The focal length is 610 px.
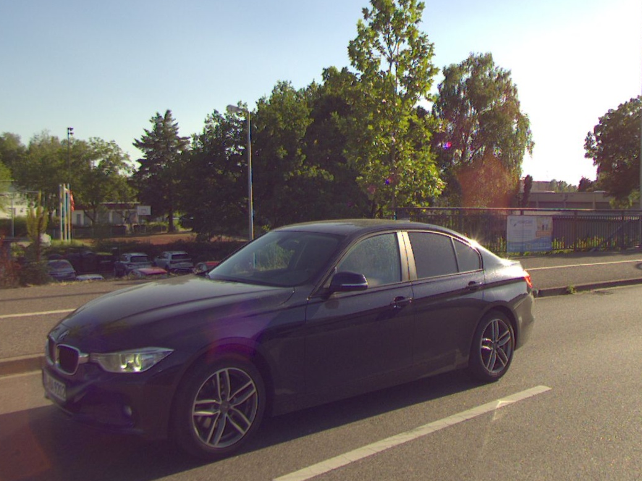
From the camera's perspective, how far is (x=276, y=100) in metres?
41.4

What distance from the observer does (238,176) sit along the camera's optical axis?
50497mm

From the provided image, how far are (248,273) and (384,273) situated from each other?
1.12 meters

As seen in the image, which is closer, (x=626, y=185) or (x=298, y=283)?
(x=298, y=283)

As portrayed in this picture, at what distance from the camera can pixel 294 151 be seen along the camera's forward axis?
41.7 metres

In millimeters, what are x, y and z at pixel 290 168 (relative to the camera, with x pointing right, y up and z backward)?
(-1997, 4601, -40485)

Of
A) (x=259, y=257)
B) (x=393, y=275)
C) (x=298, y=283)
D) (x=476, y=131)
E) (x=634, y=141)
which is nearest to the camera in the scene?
(x=298, y=283)

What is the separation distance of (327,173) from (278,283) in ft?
122

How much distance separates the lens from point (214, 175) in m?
44.1

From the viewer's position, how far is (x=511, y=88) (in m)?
54.6

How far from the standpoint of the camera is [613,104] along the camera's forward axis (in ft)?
222

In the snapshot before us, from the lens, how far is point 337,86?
15.4 m

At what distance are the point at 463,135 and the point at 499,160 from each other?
541 centimetres

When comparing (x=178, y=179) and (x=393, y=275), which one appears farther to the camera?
(x=178, y=179)

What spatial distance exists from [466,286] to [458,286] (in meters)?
0.12

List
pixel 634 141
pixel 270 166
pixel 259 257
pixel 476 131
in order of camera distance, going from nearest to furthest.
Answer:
1. pixel 259 257
2. pixel 270 166
3. pixel 476 131
4. pixel 634 141

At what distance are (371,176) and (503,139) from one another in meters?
39.0

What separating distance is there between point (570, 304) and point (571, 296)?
831 mm

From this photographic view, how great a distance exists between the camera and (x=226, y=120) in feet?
142

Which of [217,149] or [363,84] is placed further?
[217,149]

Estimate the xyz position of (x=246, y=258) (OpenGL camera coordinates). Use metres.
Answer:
(-0.68, -0.15, -5.65)

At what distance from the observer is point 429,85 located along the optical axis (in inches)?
643

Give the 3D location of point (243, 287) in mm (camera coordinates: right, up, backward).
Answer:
(-554, -319, -4379)
